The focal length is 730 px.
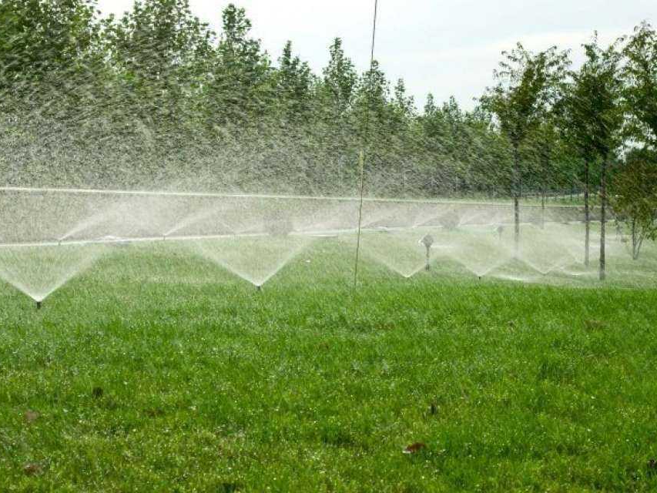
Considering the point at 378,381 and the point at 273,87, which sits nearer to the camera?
the point at 378,381

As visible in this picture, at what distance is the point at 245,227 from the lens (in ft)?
79.1

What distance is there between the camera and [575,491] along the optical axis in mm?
3394

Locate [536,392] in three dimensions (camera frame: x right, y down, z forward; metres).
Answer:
(1.35, 0.95, 4.70)

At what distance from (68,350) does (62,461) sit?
205cm

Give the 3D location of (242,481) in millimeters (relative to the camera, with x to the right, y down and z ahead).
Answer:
(-410, 1114, 3445)

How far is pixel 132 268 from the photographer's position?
454 inches

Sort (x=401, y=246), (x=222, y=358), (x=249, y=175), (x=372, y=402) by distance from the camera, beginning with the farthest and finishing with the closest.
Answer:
(x=249, y=175) → (x=401, y=246) → (x=222, y=358) → (x=372, y=402)

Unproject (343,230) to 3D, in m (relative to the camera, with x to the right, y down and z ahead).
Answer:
(0.51, -0.55, 25.28)

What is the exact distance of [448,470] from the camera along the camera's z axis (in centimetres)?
360

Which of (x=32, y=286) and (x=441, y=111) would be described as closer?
(x=32, y=286)

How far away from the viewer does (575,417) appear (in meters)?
4.32

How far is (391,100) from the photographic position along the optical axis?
4707 cm

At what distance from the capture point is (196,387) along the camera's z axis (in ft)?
15.5

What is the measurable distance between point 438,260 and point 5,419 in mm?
13341

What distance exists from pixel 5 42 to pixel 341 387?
1685cm

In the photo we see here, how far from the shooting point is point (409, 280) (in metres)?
10.9

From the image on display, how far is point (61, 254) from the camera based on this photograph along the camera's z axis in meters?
13.0

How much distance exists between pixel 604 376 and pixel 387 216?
28.4 meters

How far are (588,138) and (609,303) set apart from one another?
1053cm

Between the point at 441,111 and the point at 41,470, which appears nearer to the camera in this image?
the point at 41,470

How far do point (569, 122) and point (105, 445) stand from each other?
1604 centimetres

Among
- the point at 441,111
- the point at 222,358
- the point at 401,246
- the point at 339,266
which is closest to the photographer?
the point at 222,358
